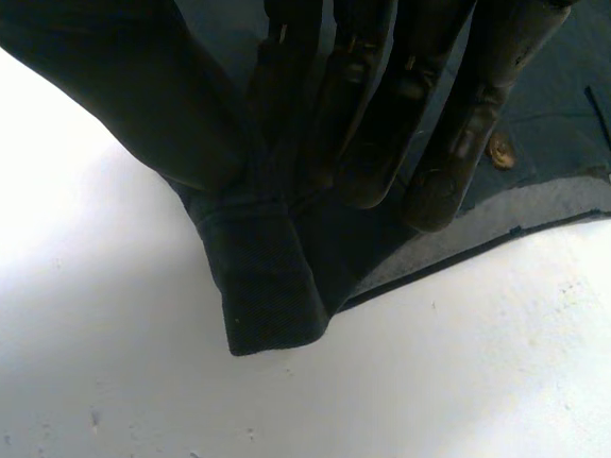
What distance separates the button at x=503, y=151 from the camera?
22 centimetres
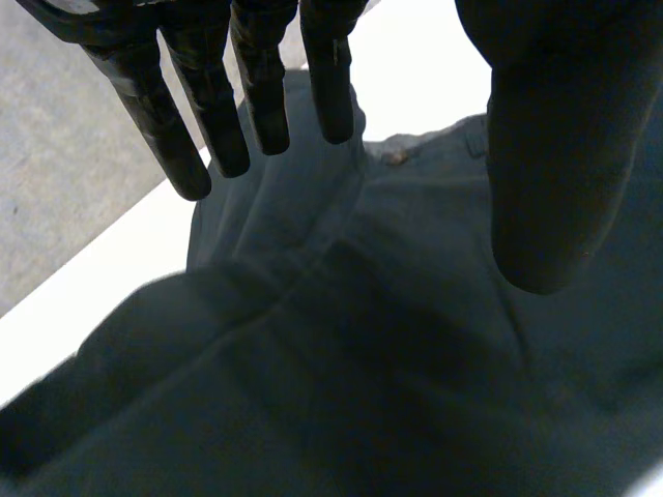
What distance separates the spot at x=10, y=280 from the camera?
59 centimetres
